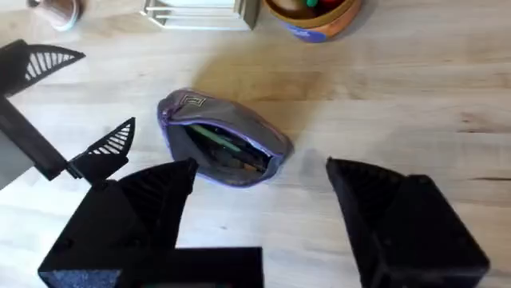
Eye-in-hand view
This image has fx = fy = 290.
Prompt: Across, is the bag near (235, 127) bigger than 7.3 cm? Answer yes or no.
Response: yes

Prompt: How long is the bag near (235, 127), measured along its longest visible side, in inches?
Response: around 7.6 in

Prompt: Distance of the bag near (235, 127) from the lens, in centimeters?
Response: around 38.5 cm

